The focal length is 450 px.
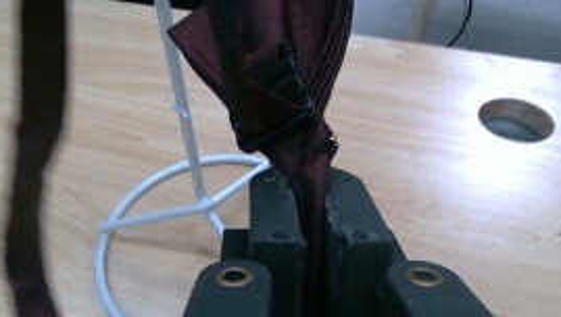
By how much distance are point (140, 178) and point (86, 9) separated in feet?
0.916

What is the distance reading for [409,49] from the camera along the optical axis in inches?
15.61

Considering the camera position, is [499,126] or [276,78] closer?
[276,78]

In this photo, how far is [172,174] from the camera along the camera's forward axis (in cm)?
29.5

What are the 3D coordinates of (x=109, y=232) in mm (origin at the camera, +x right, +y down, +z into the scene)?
(-100, 44, 261)

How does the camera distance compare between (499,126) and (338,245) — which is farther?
(499,126)

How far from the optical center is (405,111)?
336 millimetres

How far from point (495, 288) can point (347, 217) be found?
183mm

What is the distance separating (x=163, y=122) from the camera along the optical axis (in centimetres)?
33.8

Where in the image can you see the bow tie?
(284, 80)

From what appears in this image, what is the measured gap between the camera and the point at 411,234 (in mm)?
256

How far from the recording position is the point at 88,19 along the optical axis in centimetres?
46.5

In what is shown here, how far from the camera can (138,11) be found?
1.548 ft

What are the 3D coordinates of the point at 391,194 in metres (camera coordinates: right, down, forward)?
(0.067, 0.023, 0.278)

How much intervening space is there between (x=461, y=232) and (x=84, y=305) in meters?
0.209

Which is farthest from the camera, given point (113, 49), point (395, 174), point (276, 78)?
point (113, 49)

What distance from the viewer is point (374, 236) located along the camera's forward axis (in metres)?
0.078

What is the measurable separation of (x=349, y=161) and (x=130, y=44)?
247mm
